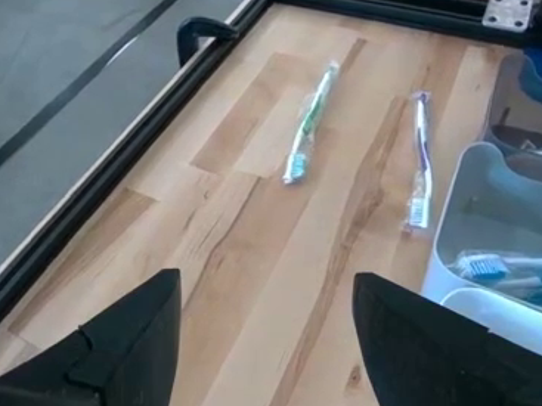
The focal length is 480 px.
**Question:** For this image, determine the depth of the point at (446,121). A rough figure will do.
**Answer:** Maybe 53 cm.

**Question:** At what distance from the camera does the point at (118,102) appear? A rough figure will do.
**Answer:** Roughly 190 cm from the viewpoint.

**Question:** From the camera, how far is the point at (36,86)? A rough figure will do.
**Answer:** Looks like 198 cm.

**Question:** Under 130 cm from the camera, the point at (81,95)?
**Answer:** no

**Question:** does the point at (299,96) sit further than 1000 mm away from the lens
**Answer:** no

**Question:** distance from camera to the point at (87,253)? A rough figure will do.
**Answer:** 42 cm from the camera.

